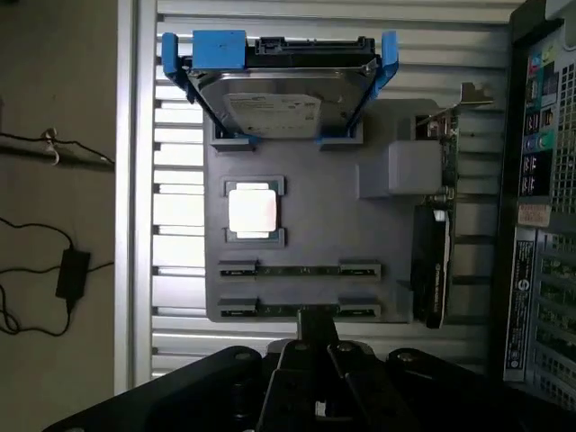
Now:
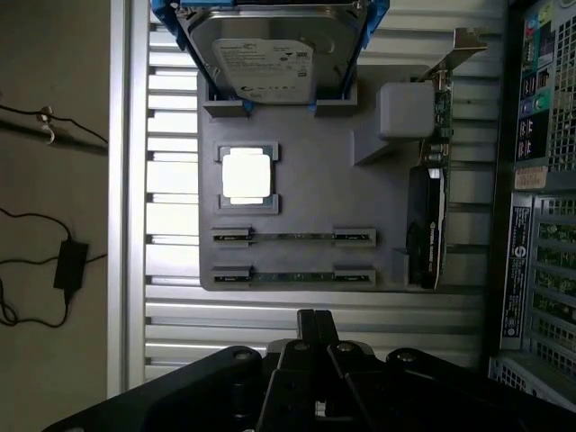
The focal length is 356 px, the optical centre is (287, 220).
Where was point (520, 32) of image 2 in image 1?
[524, 69]
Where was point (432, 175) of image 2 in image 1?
[437, 218]
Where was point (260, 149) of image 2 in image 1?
[266, 184]
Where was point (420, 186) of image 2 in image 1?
[425, 227]
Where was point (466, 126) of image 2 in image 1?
[469, 158]
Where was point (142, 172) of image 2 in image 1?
[148, 205]
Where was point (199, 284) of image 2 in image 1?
[205, 315]
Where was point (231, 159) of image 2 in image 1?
[237, 194]
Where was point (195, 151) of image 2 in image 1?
[201, 184]
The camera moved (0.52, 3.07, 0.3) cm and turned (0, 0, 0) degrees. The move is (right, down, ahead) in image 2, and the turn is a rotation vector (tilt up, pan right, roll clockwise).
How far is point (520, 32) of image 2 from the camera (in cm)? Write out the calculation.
In image 1: (524, 69)
Lens distortion: small
With the camera's turn undone = (524, 69) rotated by (0, 0, 0) degrees = (524, 69)
Disparity in y = 69 − 32 = 37 px
Pixels from centre = 69 − 220 = -151 px
Depth = (focal length × move down − pixels from centre × move ahead) ÷ disparity = (356 × 3.07 − (-151) × 0.3) ÷ 37 = (1092.92 − (-45.3)) ÷ 37 = 1138.22 ÷ 37 = 30.8 cm
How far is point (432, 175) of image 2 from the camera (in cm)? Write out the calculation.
In image 1: (437, 218)
Lens distortion: small
With the camera's turn undone = (437, 218) rotated by (0, 0, 0) degrees = (437, 218)
Disparity in y = 218 − 175 = 43 px
Pixels from centre = 218 − 220 = -2 px
Depth = (focal length × move down − pixels from centre × move ahead) ÷ disparity = (356 × 3.07 − (-2) × 0.3) ÷ 43 = (1092.92 − (-0.6)) ÷ 43 = 1093.52 ÷ 43 = 25.4 cm
